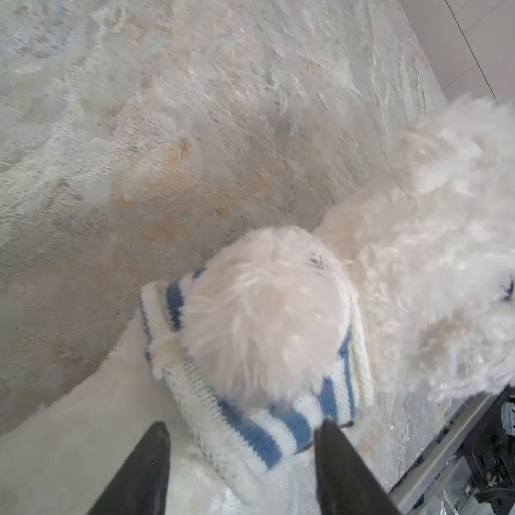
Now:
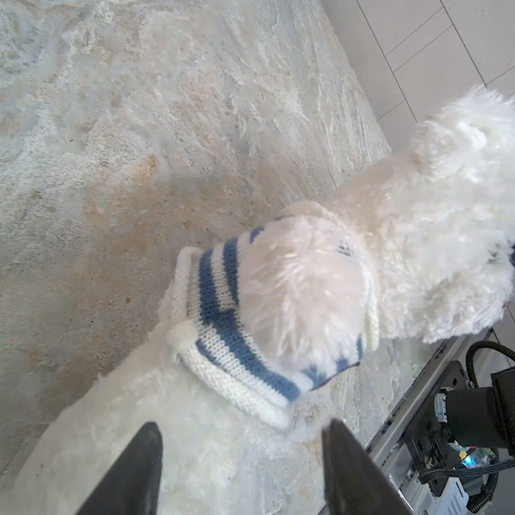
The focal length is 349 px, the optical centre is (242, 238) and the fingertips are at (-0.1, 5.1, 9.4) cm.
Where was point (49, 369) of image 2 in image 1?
[73, 361]
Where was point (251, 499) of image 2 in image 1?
[283, 507]
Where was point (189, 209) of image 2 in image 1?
[223, 194]
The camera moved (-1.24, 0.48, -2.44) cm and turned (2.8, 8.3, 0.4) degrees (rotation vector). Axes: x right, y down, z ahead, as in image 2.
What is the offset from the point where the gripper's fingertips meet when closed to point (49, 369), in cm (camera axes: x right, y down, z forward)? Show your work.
Match in image 1: (73, 361)
Lens distortion: small
With the camera's turn undone = (73, 361) rotated by (-2.8, -8.3, -0.4) degrees = (2, 394)
Shift in x = 2 − 49 = -47 px
Pixels from centre = 2 − 242 = -240 px
Depth = (focal length × move right − pixels from centre × move ahead) ÷ shift = (349 × (-1.24) − (-240) × (-2.44)) ÷ (-47) = (-432.76 − 585.6) ÷ (-47) = -1018.36 ÷ (-47) = 21.7 cm
Right of the camera ≈ -11.9 cm
Down from the camera ≈ 7.5 cm
From the fingertips = (right, down, depth) − fingertips = (-11.9, 7.5, 21.7) − (-0.1, 5.1, 9.4) = (-11.8, 2.4, 12.3) cm
Is that point where the fingertips would close? no
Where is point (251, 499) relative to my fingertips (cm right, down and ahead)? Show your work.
Match in image 1: (283, 507)
Lens distortion: small
With the camera's turn undone = (283, 507) rotated by (-2.8, -8.3, -0.4) degrees = (235, 533)
Shift in y = 533 − 499 = 34 px
Pixels from centre = 533 − 238 = 295 px
Depth = (focal length × move down − pixels from centre × move ahead) ÷ shift = (349 × 0.48 − 295 × (-2.44)) ÷ 34 = (167.52 − (-719.8)) ÷ 34 = 887.32 ÷ 34 = 26.1 cm
Right of the camera ≈ 0.8 cm
Down from the camera ≈ 18.2 cm
From the fingertips = (right, down, depth) − fingertips = (0.8, 18.2, 26.1) − (-0.1, 5.1, 9.4) = (0.9, 13.1, 16.7) cm
Is that point where the fingertips would close? no
